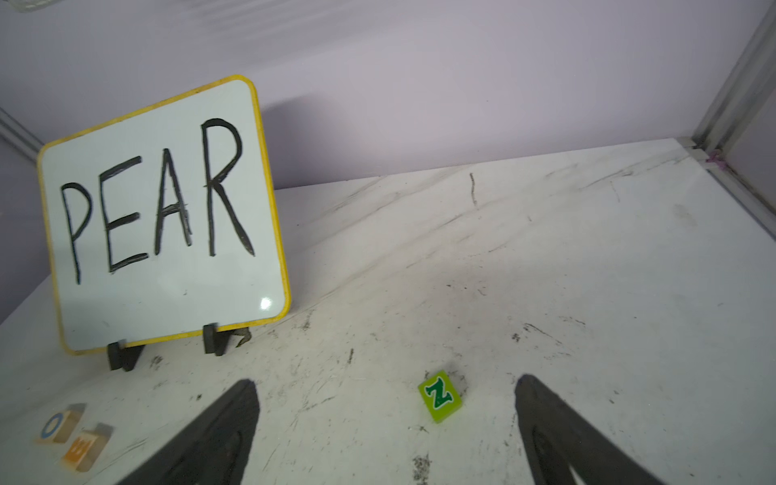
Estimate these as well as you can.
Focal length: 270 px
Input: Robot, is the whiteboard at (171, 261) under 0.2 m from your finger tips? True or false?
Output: false
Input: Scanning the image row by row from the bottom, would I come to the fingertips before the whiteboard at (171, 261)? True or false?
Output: True.
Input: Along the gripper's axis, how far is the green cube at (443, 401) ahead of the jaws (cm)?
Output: Still 9.0 cm.
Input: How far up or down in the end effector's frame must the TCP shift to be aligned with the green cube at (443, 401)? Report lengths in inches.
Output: You'd move 5.4 in down.
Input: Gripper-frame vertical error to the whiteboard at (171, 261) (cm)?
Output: Go 9.2 cm down.
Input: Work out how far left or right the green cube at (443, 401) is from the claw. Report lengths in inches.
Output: Best guess: 2.0 in right.
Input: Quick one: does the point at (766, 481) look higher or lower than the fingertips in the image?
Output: In the image, the point at (766, 481) appears lower than the fingertips.
